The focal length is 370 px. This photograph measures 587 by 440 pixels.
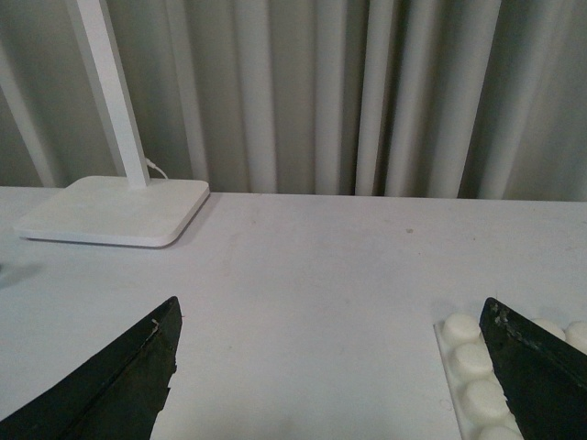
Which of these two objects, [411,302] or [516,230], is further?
[516,230]

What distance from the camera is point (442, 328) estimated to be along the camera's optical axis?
0.308 metres

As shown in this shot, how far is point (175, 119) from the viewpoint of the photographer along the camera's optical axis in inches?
21.97

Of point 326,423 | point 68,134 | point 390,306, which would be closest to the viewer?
point 326,423

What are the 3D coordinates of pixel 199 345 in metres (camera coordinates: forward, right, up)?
(0.301, -0.078, -0.100)

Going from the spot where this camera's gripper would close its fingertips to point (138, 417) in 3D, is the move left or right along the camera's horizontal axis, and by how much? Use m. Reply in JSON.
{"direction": "left", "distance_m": 0.041}

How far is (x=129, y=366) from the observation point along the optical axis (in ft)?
0.241

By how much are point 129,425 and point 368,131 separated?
0.475m

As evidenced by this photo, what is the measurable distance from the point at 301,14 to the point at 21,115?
17.63 inches

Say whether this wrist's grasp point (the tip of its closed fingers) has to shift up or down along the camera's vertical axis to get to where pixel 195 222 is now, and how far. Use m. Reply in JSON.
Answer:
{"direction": "up", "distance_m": 0.025}

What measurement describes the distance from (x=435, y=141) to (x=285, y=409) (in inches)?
16.10

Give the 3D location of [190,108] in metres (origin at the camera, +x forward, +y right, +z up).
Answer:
(0.520, -0.148, 0.166)

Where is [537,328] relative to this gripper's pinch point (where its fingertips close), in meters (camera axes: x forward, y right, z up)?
(-0.017, 0.048, -0.001)

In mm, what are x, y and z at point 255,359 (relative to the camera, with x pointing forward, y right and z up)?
(288, -30, -107)

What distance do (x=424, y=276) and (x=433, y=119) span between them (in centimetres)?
24.3

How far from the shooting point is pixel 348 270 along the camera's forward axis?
381 mm

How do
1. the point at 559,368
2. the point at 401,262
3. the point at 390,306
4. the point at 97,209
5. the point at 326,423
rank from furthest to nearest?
the point at 97,209 > the point at 401,262 > the point at 390,306 > the point at 326,423 > the point at 559,368

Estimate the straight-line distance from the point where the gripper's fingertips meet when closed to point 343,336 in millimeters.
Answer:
220

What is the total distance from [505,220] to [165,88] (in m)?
0.505

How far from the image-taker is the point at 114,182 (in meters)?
0.537

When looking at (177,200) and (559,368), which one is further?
(177,200)

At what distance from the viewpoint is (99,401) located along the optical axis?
0.212 feet

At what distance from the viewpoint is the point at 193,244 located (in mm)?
431

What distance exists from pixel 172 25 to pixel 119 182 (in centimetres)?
23.1

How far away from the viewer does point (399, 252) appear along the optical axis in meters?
0.406

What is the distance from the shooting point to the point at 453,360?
280 millimetres

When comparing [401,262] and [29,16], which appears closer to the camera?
[401,262]
